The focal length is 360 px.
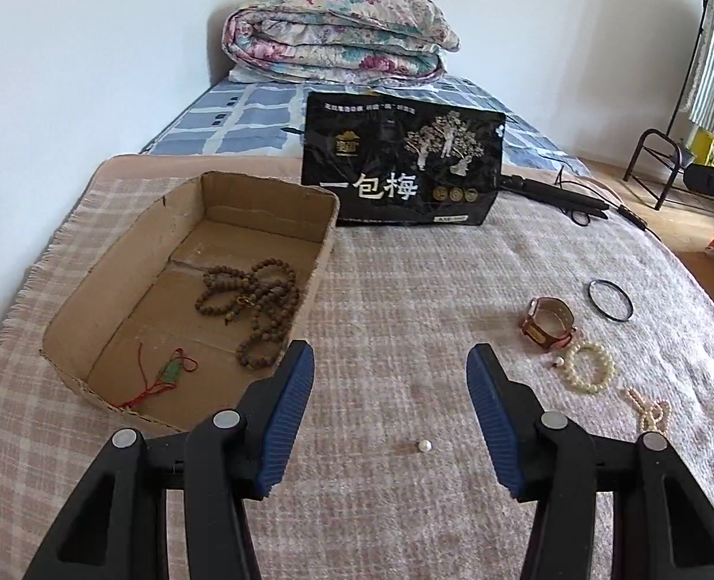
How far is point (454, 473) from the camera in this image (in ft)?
0.72

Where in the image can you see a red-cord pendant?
[167, 378]

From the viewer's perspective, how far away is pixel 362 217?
40.9 centimetres

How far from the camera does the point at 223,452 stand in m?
0.07

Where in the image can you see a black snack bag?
[404, 171]

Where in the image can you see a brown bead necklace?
[255, 302]

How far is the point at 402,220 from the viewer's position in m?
0.42

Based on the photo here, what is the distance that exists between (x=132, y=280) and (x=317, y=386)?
191 millimetres

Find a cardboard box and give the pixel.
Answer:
(111, 264)

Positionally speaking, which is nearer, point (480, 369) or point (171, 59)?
point (480, 369)

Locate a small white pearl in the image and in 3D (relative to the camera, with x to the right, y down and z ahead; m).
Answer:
(424, 447), at (0.045, 0.110, 0.231)

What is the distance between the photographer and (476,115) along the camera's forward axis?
14.06 inches

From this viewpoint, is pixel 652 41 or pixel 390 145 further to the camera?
pixel 652 41

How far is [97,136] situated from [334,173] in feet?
1.35

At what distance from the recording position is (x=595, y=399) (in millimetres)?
262

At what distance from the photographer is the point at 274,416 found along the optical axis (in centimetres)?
8.3

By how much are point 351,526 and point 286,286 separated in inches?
7.90

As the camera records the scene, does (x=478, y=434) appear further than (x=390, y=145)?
No

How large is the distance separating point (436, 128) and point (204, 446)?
38.1cm

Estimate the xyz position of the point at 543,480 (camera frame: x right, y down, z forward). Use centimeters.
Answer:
(3.8, 4.1, 6.1)

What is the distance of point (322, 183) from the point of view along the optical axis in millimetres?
371

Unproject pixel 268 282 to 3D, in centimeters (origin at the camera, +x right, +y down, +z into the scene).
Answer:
(-8.0, -0.6, 31.8)
